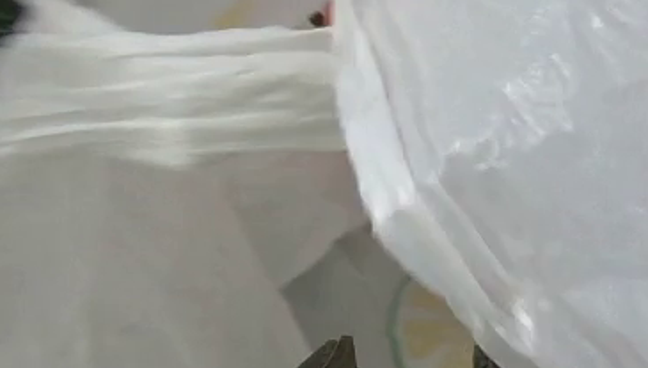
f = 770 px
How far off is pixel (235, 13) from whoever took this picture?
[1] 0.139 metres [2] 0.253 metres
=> [1] 0.139 metres
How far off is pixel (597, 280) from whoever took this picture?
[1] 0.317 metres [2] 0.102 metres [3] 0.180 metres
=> [2] 0.102 metres
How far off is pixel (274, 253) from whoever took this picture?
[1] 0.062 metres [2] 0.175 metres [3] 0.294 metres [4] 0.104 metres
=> [3] 0.294 metres
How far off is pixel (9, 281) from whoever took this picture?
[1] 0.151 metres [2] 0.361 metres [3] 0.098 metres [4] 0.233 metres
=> [1] 0.151 metres
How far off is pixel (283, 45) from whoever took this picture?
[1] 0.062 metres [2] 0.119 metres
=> [2] 0.119 metres
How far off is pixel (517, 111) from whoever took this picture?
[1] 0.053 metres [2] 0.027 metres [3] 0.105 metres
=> [3] 0.105 metres
